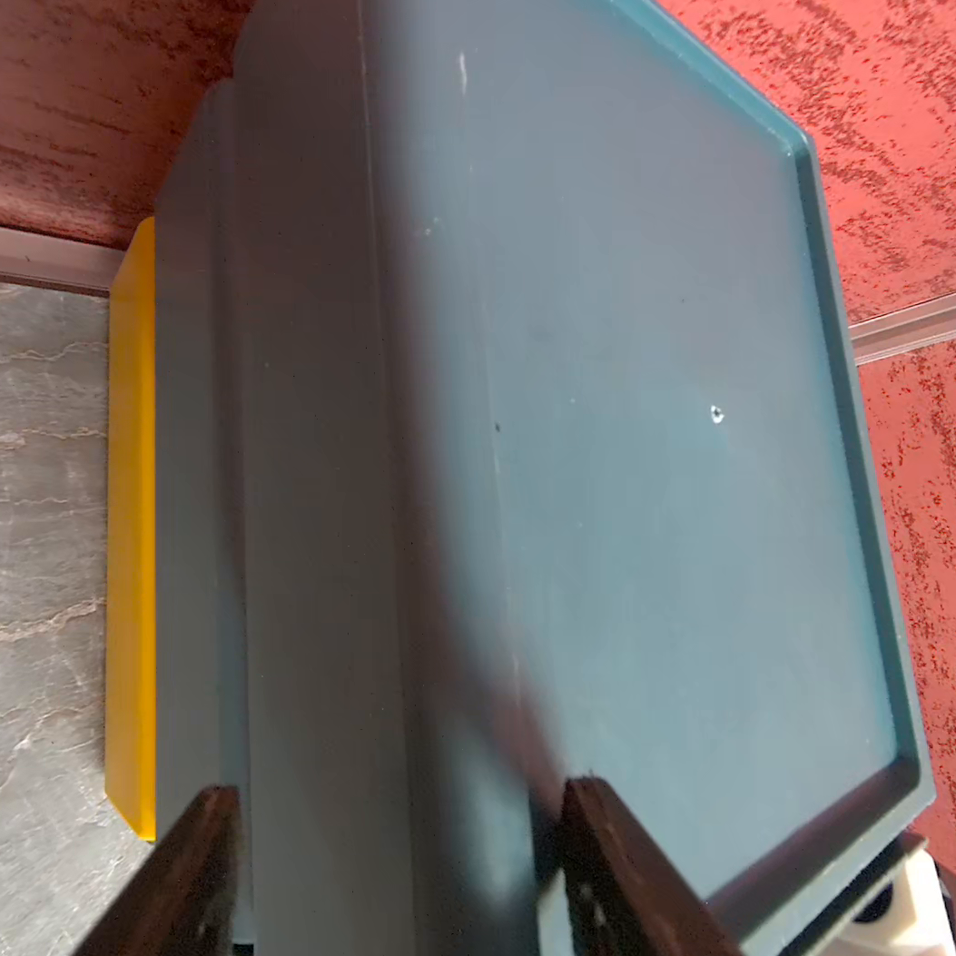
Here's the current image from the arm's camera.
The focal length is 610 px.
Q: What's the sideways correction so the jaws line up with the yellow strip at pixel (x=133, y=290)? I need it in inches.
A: Left: 4.1 inches.
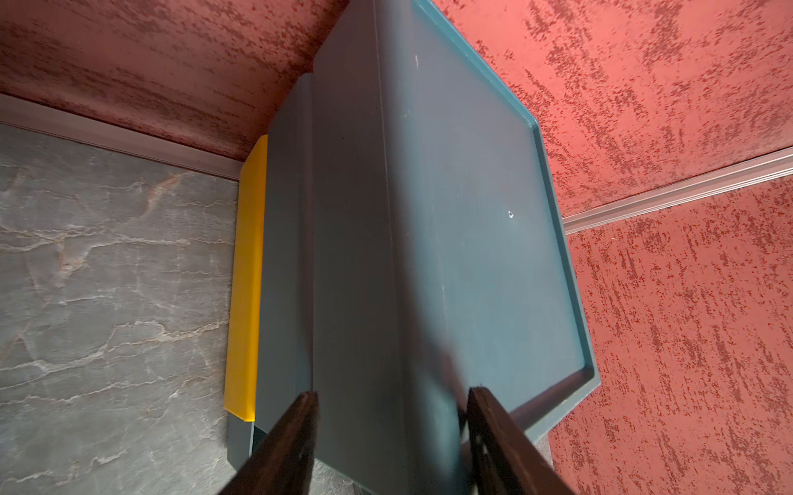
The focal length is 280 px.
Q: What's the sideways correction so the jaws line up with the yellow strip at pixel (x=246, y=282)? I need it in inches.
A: Left: 4.4 inches.
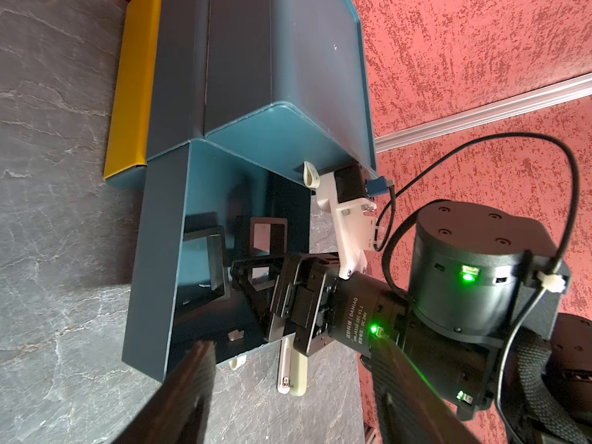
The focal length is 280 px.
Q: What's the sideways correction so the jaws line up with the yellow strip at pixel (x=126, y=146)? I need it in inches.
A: Left: 6.0 inches.
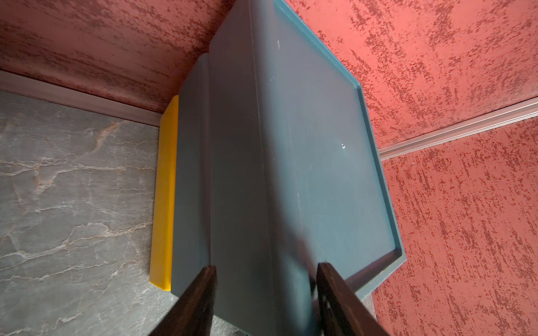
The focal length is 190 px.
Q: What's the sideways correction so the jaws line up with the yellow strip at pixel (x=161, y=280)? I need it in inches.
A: Left: 4.1 inches.
